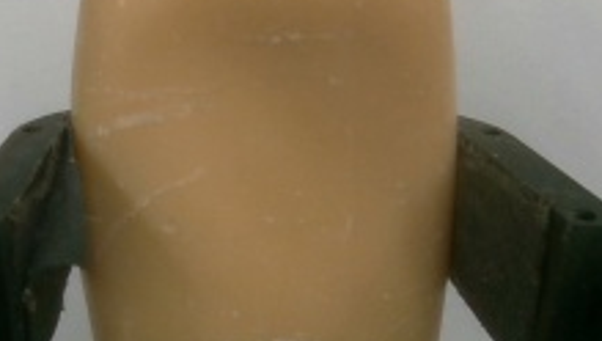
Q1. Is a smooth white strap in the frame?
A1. Nope.

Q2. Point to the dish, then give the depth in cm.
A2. I don't see the dish anywhere in the frame.

